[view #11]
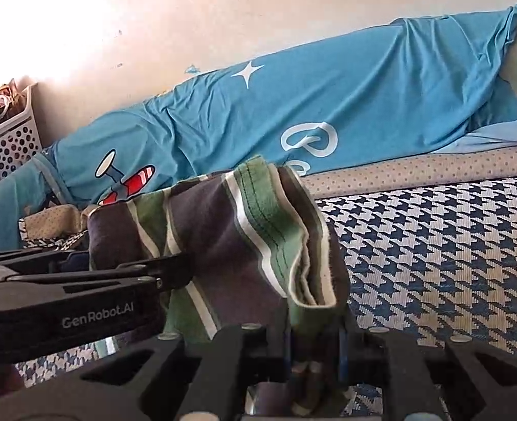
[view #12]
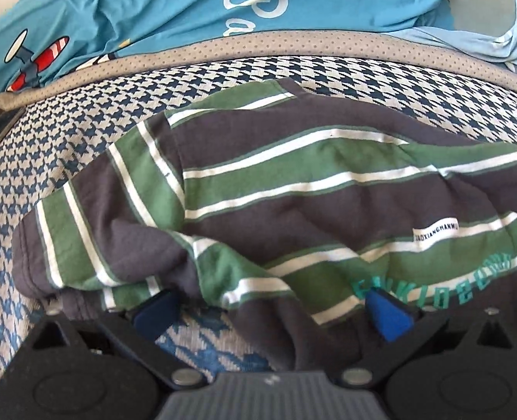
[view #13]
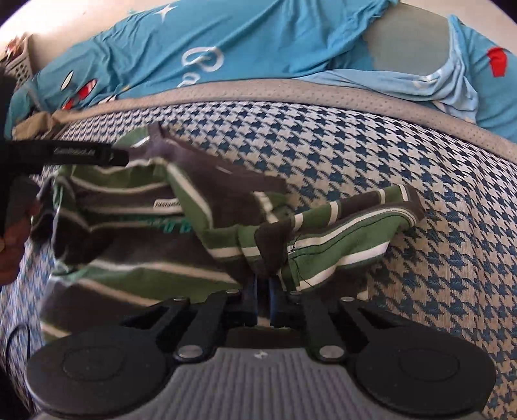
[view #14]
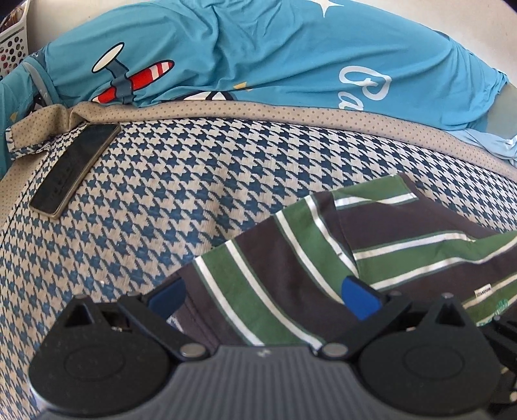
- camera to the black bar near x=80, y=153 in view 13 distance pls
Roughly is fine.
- ~14 cm
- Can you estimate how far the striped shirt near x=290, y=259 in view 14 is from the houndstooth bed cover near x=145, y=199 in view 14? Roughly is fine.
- ~16 cm
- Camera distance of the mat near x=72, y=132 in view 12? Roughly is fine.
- ~24 cm
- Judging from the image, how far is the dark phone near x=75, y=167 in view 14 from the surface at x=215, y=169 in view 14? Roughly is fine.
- ~19 cm
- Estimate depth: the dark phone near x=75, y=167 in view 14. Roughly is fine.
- ~23 cm
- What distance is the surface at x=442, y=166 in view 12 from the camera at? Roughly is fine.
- ~17 cm
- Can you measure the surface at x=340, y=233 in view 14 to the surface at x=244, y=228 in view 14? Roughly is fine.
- ~9 cm
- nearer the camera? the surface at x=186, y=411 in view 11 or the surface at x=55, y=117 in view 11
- the surface at x=186, y=411 in view 11
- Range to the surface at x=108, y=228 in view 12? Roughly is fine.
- ~17 cm
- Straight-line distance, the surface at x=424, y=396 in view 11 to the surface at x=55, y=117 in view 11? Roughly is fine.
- ~95 cm
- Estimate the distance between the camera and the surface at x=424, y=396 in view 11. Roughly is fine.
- ~6 cm
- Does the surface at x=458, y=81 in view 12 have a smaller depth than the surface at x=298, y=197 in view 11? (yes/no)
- no
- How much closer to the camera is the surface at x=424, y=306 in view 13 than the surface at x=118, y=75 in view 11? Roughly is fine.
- 53 cm
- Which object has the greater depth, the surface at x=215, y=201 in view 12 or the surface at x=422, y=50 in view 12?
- the surface at x=422, y=50 in view 12
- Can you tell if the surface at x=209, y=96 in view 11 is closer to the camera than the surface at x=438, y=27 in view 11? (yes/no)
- no
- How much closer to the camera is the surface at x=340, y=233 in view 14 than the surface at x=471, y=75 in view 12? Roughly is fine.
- 5 cm
